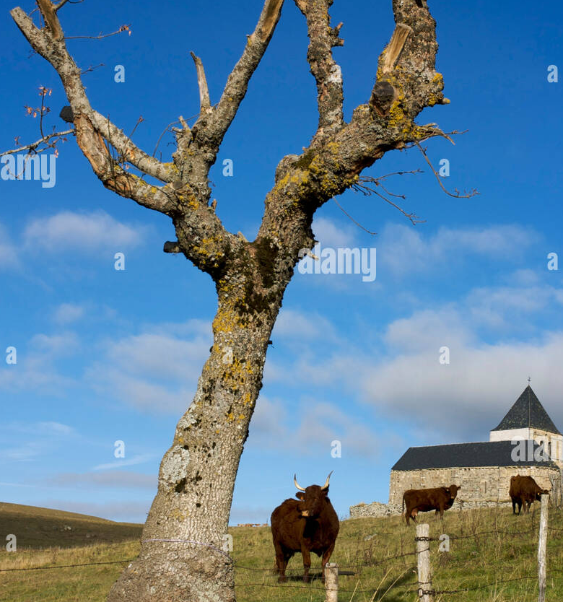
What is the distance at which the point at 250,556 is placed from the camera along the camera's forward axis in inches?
829

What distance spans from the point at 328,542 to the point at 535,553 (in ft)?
16.7

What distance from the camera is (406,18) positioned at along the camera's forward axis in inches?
333

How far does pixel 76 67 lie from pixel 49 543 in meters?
41.7

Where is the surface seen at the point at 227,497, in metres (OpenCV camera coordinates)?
(-0.52, 1.90, 7.60)

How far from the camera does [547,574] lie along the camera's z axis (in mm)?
14751

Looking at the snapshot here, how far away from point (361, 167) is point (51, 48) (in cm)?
358

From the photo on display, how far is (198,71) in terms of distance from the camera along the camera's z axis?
890 cm

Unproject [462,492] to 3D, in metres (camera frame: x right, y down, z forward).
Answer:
(13.11, 13.87, 55.67)

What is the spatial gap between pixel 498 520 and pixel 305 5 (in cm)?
2045

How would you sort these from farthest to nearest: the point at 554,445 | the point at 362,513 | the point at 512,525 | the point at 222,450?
the point at 554,445
the point at 362,513
the point at 512,525
the point at 222,450

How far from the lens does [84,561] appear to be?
23883 millimetres

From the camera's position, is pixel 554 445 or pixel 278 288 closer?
pixel 278 288

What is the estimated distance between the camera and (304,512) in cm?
1462

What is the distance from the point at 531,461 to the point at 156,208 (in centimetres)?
5269

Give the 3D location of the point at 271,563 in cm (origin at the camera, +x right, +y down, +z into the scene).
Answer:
(-22, 650, 1939)

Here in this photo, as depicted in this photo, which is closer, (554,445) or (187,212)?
(187,212)

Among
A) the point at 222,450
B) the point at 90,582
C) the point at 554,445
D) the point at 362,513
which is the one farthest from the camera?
the point at 554,445

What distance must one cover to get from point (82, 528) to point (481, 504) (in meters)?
28.6

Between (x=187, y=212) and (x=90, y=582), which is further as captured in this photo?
(x=90, y=582)

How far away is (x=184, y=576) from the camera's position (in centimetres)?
723

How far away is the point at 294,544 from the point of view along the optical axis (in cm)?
1589

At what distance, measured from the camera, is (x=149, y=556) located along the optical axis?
739cm
